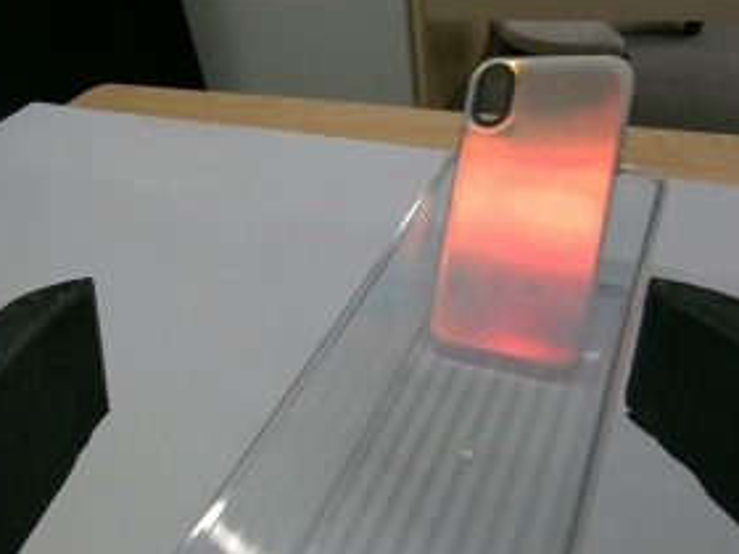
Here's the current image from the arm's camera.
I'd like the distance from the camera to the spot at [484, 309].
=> 28.7 cm
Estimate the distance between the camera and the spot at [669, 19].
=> 124.8 cm
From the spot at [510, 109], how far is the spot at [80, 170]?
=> 39.7 cm
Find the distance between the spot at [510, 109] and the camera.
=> 28.2 cm
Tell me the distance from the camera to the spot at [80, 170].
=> 49.9 cm
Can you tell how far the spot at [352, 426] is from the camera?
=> 25.5 cm
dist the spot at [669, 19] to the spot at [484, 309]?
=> 124.8 cm
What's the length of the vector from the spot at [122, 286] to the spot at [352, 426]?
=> 20.3 cm
